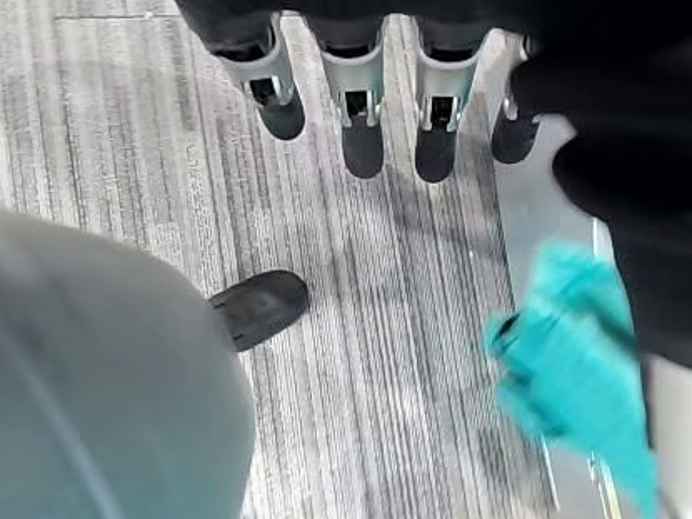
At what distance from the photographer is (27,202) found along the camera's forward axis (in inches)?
21.38

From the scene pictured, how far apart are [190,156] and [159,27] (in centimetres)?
13.8

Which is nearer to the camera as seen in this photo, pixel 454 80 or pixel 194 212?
pixel 454 80

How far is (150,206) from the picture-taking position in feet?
1.815

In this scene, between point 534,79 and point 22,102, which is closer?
point 534,79

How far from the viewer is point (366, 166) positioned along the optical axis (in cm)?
19.3

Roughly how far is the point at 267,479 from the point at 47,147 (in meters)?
0.394

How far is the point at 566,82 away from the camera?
0.190 ft

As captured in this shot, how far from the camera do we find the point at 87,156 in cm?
55.1

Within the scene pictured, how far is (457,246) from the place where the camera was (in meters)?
0.585

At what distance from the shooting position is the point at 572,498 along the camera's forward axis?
523mm

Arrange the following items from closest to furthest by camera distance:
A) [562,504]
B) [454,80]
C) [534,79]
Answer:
[534,79] → [454,80] → [562,504]

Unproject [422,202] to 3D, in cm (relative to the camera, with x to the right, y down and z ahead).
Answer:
(8.9, -6.5, 58.5)

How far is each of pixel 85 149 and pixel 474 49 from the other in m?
0.516

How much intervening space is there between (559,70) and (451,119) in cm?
10.3

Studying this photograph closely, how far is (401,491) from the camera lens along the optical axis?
557 millimetres

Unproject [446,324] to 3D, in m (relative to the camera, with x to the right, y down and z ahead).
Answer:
(0.115, 0.074, 0.575)

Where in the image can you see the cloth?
[576, 386]
